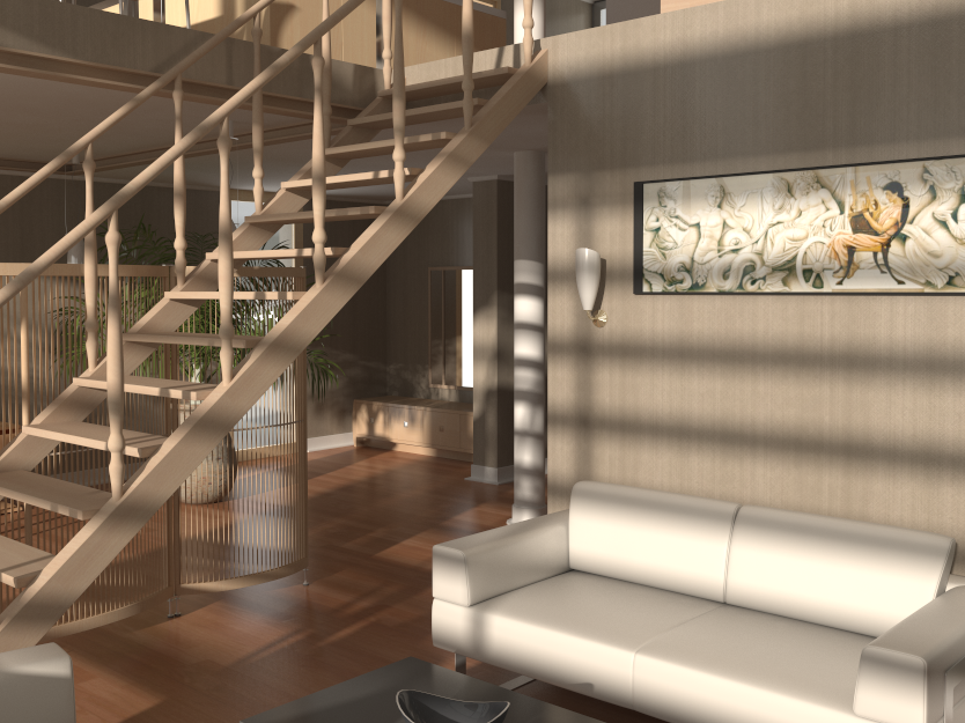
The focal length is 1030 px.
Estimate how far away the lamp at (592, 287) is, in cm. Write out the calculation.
Opposite edges: (589, 248), (594, 325)
Physical size: about 34.3 cm
Apparent size = sqrt((594 - 589)^2 + (325 - 248)^2) = 77 px
Distance = focal length * physical size / apparent size = 1030 * 34.3 / 77 = 458.8 cm
